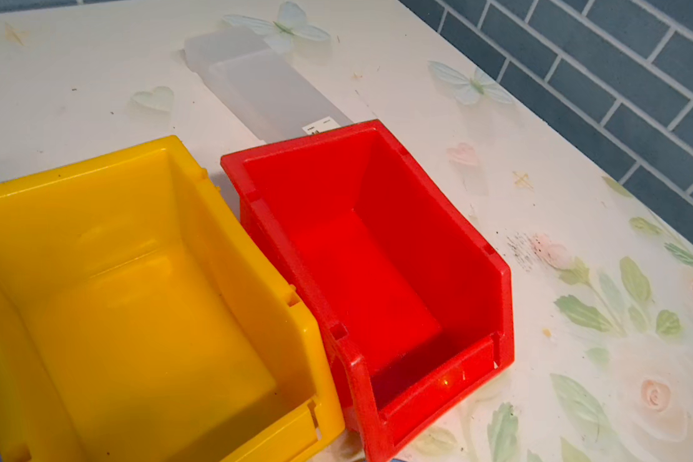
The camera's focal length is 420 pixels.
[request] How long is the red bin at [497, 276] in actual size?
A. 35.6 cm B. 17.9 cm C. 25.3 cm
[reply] B.
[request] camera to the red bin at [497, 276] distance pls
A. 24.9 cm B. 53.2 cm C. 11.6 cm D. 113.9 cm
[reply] A.
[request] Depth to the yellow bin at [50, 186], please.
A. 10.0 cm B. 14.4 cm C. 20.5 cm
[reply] C.
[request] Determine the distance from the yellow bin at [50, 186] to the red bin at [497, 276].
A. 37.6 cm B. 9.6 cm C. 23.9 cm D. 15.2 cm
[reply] C.
